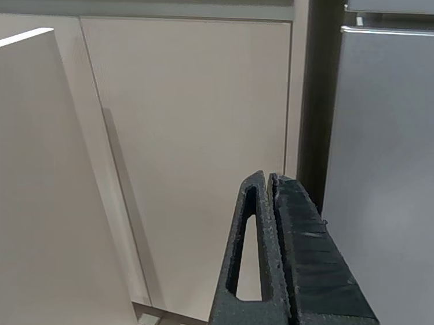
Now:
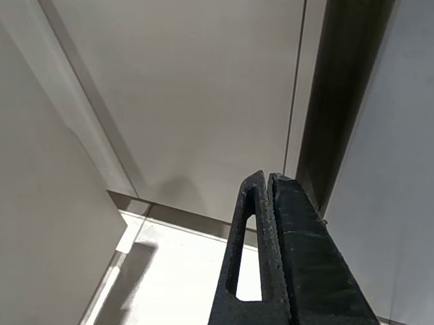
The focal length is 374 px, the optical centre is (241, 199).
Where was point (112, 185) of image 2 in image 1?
[130, 294]
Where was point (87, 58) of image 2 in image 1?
[134, 181]
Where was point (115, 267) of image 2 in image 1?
out of view
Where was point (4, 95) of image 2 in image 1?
[78, 199]
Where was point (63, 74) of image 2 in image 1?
[113, 194]
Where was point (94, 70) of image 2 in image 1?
[137, 190]
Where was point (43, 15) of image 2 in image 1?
[110, 152]
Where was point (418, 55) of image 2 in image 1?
[350, 165]
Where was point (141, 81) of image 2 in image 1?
[171, 197]
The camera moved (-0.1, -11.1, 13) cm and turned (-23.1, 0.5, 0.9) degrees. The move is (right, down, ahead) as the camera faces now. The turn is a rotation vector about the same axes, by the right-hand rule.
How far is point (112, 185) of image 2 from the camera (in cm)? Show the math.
Same point in image 1: (130, 294)
Lens distortion: small
Without the rotation = (130, 294) rotated by (23.1, -0.5, -0.9) degrees = (129, 143)
Shift in y = 143 - 185 = -42 px
Pixels from centre = 143 - 199 = -56 px
Depth = (focal length * move down - pixels from centre * move ahead) / shift = (374 * (-11.1) - (-56) * 13) / (-42) = (-4151.4 - (-728)) / (-42) = -3423.4 / (-42) = 81.5 cm
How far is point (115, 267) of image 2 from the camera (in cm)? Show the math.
Same point in image 1: out of view, so can't triangulate
Depth by eye ~ 87.4 cm
